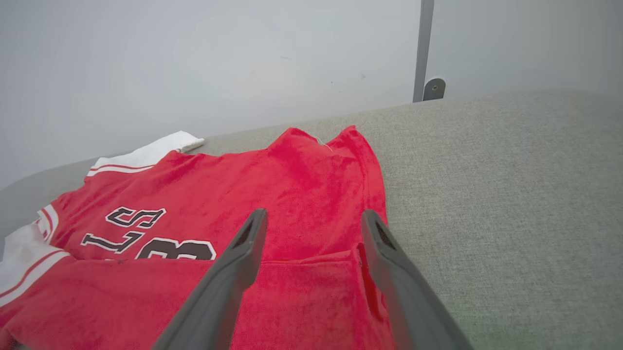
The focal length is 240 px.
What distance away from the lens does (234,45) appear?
45.5 cm

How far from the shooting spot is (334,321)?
152 mm

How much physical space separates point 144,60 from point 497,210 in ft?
2.059

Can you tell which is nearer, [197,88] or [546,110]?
[546,110]

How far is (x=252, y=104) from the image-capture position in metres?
0.545

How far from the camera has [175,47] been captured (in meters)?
0.461

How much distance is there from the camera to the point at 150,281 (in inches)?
7.73

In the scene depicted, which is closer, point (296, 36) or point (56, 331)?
point (56, 331)

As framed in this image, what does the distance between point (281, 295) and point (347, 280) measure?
0.160 feet

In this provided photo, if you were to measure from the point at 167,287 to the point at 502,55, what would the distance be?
0.675m

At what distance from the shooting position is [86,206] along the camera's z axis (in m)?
0.293

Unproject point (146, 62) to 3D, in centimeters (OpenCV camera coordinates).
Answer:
(-33.9, -23.0, 48.5)

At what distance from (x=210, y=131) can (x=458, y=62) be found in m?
0.586

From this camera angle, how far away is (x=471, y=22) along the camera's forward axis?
0.434 meters

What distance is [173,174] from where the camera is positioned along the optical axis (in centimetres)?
29.4

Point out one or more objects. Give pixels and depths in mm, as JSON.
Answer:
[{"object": "metal post", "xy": [421, 49], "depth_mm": 456}, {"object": "pale wall", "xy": [194, 59], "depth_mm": 476}]

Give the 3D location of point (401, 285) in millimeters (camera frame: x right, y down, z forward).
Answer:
(27, 33, 70)

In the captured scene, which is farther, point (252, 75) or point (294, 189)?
point (252, 75)
